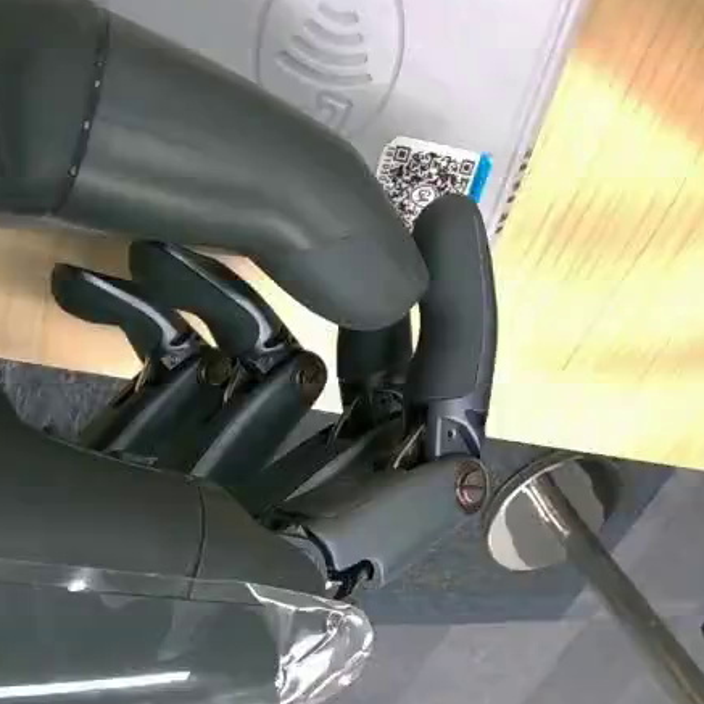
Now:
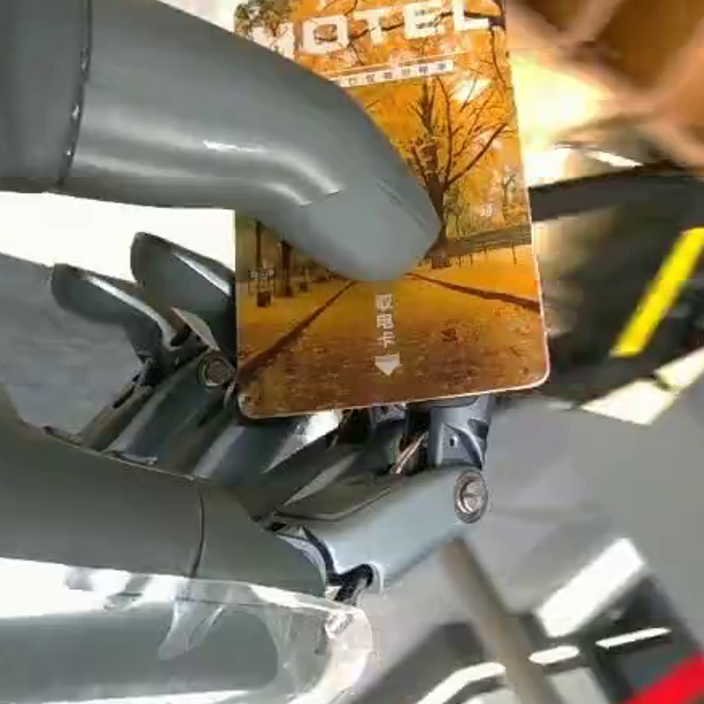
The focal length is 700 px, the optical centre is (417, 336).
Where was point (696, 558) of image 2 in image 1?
out of view
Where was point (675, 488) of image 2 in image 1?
out of view
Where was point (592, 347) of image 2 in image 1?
out of view
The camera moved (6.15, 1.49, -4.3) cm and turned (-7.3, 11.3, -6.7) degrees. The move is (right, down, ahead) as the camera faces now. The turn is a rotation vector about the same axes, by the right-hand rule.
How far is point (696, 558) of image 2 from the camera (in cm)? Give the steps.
In image 1: out of view, so can't triangulate
Estimated depth ≈ 95.8 cm
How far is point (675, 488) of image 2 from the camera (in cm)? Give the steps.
In image 1: out of view, so can't triangulate
Estimated depth ≈ 101.9 cm
